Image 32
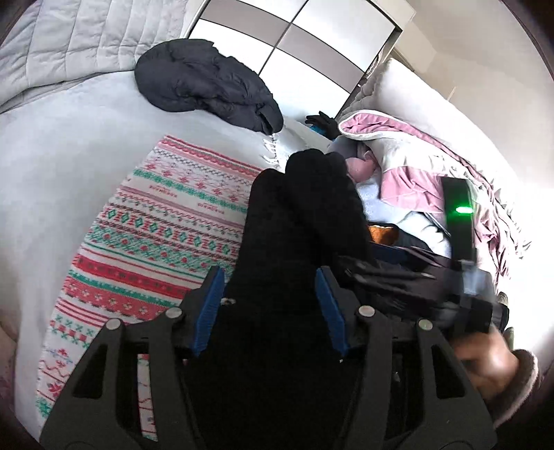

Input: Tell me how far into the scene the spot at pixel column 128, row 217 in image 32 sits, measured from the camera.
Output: Relative to the camera, the spot at pixel column 128, row 217 in image 32 sits at a depth of 8 inches.
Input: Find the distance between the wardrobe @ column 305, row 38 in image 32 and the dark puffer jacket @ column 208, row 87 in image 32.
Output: The wardrobe @ column 305, row 38 in image 32 and the dark puffer jacket @ column 208, row 87 in image 32 are 60 inches apart.
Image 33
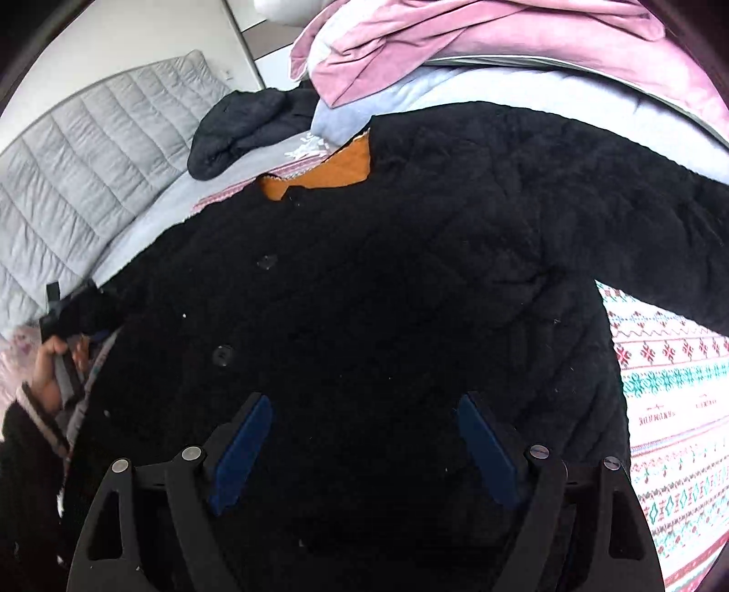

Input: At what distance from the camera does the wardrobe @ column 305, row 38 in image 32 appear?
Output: The range from the camera to the wardrobe @ column 305, row 38 in image 32 is 51 inches.
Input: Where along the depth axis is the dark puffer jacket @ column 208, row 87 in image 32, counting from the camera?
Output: The dark puffer jacket @ column 208, row 87 in image 32 appears at a camera distance of 17 inches.
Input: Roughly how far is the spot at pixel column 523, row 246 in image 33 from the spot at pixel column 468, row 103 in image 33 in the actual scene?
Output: The distance from the spot at pixel column 523, row 246 in image 33 to the spot at pixel column 468, row 103 in image 33 is 7 inches.
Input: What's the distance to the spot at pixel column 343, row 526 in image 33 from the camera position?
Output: The spot at pixel column 343, row 526 in image 33 has a depth from the camera of 5 inches.
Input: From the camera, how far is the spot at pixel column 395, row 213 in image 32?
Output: The spot at pixel column 395, row 213 in image 32 is at a depth of 17 inches.
